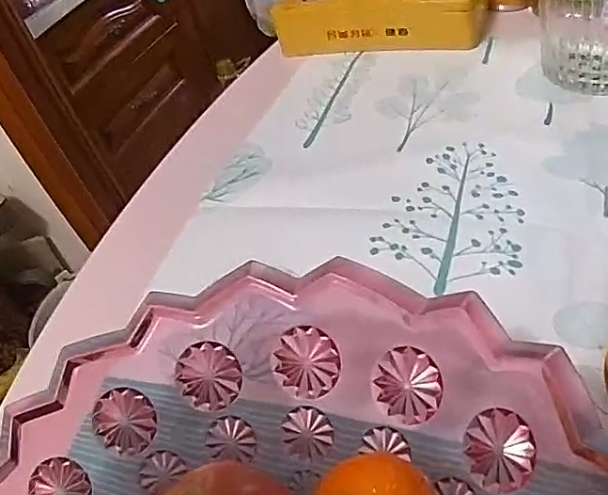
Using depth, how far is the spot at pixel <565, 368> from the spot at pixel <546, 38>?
12.7 inches
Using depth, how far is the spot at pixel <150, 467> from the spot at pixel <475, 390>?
5.6 inches
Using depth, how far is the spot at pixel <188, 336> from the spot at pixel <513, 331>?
5.9 inches
